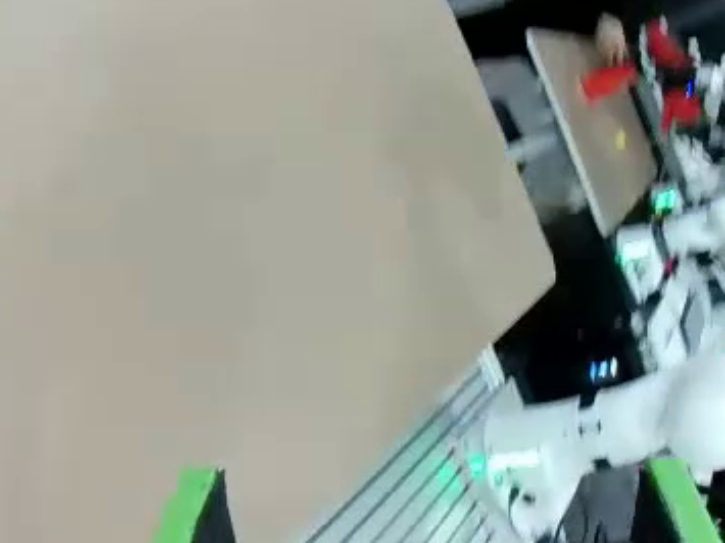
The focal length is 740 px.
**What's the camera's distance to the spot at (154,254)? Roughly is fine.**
53 centimetres.

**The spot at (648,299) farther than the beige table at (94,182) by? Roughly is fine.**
157 centimetres.

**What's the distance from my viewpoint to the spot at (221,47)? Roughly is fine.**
66 centimetres.

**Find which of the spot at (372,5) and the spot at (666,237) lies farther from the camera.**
The spot at (666,237).

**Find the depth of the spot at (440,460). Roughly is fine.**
100 centimetres.

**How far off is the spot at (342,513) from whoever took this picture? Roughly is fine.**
80 centimetres.

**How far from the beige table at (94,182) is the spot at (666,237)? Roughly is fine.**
190 centimetres.

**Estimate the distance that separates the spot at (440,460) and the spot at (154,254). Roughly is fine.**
60 centimetres.

